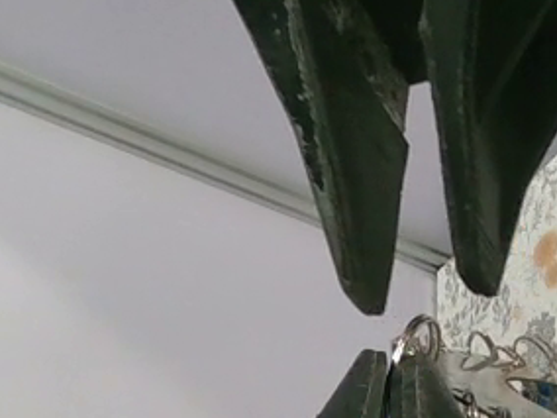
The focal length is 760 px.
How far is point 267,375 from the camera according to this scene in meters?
0.884

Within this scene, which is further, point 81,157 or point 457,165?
point 81,157

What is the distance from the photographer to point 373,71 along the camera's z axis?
0.618 feet

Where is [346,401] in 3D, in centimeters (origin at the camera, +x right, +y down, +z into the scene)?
(1.0, 2.9, 11.2)

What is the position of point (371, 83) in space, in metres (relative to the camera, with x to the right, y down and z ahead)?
(0.023, -0.030, 0.186)

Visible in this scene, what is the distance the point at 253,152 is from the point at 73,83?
0.225 meters

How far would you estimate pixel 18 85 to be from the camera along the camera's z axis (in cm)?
97.1

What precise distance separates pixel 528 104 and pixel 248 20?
67mm

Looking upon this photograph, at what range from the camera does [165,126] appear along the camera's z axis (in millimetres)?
997

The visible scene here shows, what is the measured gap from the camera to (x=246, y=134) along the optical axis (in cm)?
98.4

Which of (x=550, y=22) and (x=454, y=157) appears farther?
(x=550, y=22)

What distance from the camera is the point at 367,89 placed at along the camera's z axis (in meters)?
0.183

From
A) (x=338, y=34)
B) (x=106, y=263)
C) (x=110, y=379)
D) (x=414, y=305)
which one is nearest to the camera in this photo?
(x=338, y=34)

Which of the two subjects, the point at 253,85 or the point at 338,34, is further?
the point at 253,85

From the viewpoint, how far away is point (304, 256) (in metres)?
1.017

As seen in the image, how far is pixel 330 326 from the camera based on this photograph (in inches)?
37.87

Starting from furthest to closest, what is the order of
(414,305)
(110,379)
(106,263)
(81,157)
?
(414,305), (81,157), (106,263), (110,379)

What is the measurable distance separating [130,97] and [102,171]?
0.095 metres

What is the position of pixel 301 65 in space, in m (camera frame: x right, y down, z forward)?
(0.005, -0.030, 0.166)

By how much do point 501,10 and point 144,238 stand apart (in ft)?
2.604

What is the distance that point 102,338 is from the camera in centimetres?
83.6

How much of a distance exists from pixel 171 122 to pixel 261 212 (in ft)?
0.528

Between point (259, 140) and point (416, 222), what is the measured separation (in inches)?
9.64
